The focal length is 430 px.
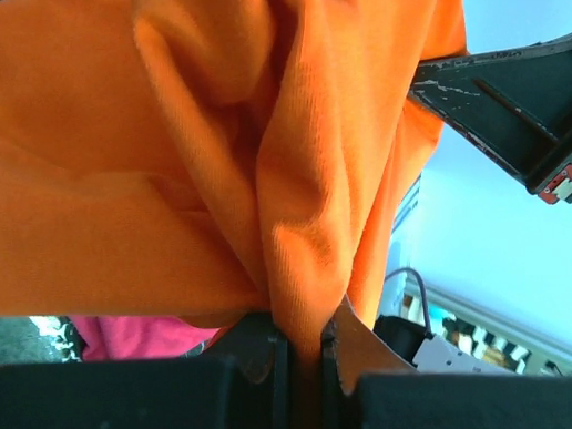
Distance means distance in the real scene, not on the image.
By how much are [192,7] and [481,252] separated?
76.0 centimetres

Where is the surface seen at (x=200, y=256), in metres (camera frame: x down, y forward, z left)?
(0.012, 0.123, 0.024)

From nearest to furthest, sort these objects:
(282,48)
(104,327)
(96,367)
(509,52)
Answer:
1. (96,367)
2. (282,48)
3. (509,52)
4. (104,327)

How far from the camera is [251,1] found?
105 millimetres

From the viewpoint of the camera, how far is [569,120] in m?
0.192

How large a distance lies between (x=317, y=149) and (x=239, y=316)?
0.043 meters

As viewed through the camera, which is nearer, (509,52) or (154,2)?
(154,2)

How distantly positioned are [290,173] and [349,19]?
5.9 centimetres

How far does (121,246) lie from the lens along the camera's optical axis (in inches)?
5.02

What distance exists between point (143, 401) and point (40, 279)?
10.9 cm

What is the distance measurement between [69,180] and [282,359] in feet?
0.326

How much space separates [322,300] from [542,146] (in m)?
0.164

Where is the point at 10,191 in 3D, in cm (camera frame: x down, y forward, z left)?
(-0.7, 13.6, 8.4)

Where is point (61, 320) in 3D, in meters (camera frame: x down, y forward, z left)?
(0.064, 0.267, 0.135)

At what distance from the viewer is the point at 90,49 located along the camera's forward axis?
153 mm

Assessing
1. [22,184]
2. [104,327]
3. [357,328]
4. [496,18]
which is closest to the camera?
[357,328]

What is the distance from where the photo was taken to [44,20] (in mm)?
151

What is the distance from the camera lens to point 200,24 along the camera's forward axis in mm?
109

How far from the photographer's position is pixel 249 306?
0.106 m

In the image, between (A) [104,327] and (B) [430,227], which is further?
(B) [430,227]

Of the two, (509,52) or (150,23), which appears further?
(509,52)

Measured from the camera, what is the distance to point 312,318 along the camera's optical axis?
0.094m

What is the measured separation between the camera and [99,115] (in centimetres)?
15.2
